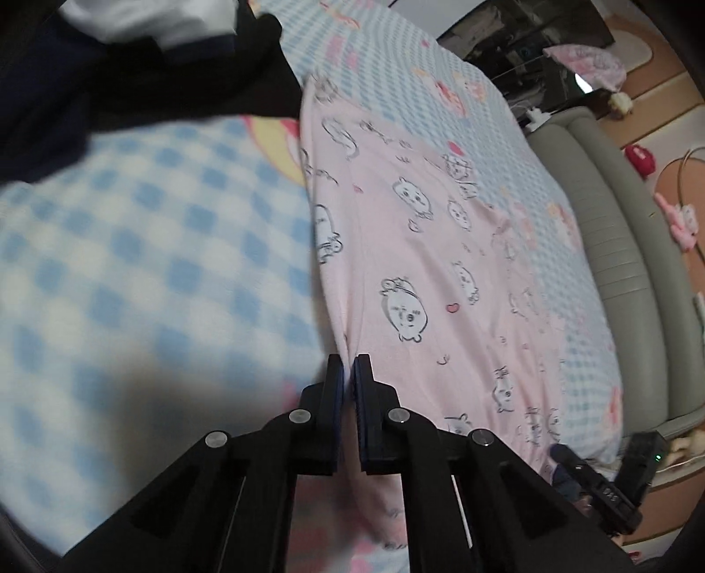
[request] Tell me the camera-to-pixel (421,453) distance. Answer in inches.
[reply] 2.5
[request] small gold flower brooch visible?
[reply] No.
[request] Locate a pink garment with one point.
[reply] (423,264)
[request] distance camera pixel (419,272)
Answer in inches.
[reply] 7.4
